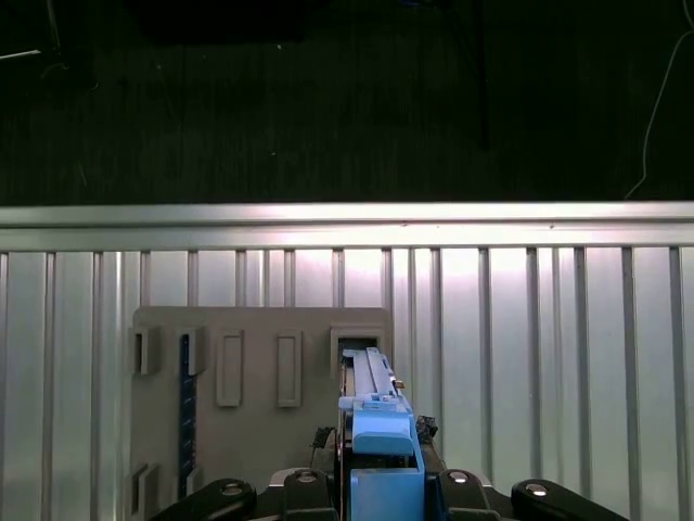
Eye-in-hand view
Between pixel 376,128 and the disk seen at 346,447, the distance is 113.2 cm.
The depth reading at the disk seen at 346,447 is 13.6 cm.
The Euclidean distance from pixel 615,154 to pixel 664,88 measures 23.7 cm.
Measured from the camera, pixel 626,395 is 34.6 cm away.
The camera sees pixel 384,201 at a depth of 117.6 cm.
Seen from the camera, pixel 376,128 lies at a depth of 117.8 cm.
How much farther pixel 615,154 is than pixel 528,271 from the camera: 82.8 cm.
